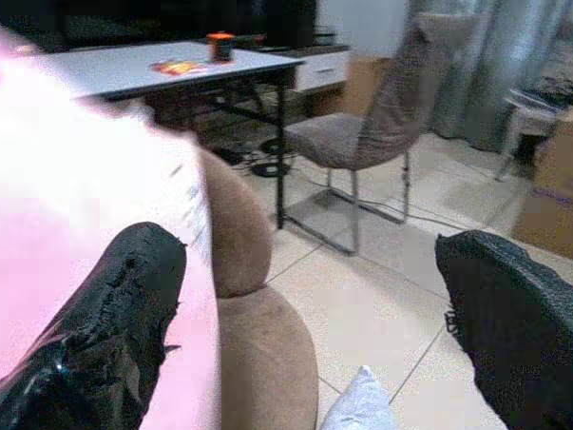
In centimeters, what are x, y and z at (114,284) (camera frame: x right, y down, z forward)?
(-3.2, 1.3, 7.1)

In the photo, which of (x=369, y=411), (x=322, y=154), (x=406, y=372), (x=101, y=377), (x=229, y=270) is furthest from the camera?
(x=322, y=154)

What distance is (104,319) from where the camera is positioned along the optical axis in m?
0.064

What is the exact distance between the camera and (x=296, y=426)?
582 mm

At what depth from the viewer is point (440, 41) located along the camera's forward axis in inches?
43.26

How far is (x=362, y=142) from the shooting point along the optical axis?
1300 millimetres

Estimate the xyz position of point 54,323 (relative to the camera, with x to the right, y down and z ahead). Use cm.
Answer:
(-3.8, 1.8, 6.3)

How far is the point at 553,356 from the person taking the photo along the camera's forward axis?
6.7 cm

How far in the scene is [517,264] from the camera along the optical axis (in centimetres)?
7.5

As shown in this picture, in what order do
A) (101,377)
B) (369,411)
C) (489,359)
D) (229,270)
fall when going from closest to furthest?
(101,377), (489,359), (369,411), (229,270)

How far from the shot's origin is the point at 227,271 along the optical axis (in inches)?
30.18

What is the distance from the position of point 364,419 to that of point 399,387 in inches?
20.54

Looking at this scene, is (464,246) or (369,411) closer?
(464,246)

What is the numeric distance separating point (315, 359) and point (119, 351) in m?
0.709

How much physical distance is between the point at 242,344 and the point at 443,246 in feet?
2.076

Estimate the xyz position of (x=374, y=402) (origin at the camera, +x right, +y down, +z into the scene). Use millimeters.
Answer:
(136, 290, 603)

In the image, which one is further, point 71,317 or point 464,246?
point 464,246

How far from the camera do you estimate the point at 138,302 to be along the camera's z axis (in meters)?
0.072

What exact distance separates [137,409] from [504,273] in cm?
7.3

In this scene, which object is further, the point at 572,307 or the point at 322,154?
the point at 322,154

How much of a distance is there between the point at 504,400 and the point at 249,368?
0.606 meters

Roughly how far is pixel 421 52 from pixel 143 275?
120.1 centimetres

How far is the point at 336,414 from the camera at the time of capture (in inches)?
23.35
